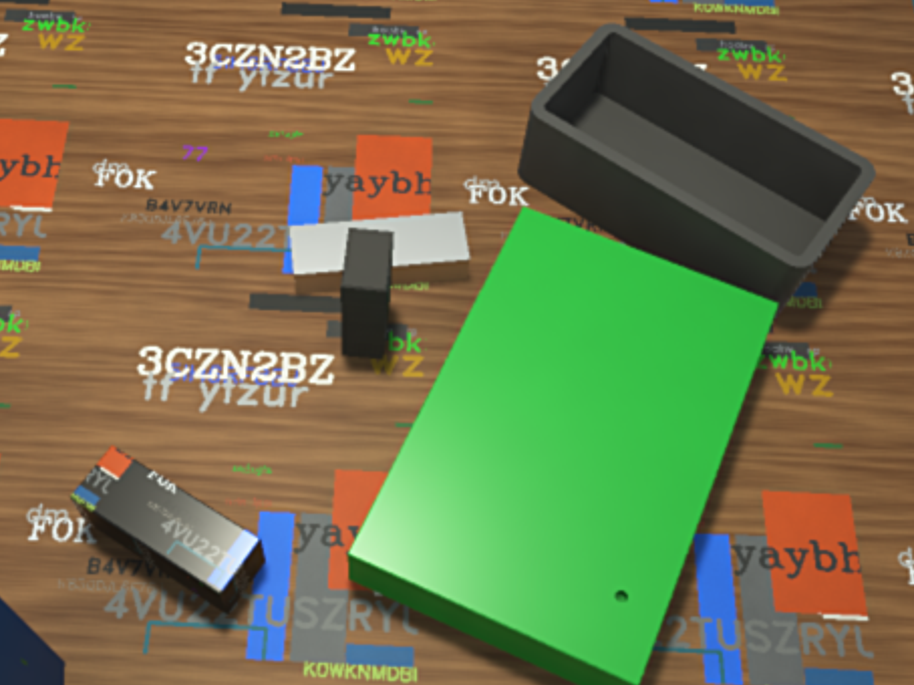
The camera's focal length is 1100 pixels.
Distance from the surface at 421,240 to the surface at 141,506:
182 mm
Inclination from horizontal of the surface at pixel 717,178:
0°
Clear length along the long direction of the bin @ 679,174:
135 mm
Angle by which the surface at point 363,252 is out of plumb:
90°
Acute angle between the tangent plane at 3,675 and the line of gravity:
0°
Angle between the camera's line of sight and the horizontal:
60°
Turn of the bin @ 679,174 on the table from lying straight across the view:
36°
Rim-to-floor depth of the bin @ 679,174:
41 mm
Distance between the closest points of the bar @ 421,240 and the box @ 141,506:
117 mm
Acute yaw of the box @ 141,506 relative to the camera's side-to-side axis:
31°
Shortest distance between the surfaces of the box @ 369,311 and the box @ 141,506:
101 mm
